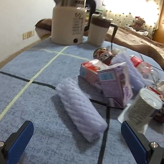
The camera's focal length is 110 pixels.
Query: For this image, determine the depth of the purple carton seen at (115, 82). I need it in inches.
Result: Roughly 6.6 inches.
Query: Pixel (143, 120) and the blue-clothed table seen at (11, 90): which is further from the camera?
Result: I think the blue-clothed table seen at (11, 90).
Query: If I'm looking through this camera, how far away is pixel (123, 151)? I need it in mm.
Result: 129 millimeters from the camera.
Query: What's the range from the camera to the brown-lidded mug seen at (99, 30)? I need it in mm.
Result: Looks like 408 millimeters.
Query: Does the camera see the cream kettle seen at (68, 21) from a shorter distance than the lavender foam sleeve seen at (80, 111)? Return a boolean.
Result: False
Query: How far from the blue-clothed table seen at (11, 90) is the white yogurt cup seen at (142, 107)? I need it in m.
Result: Around 0.236 meters, point to point.
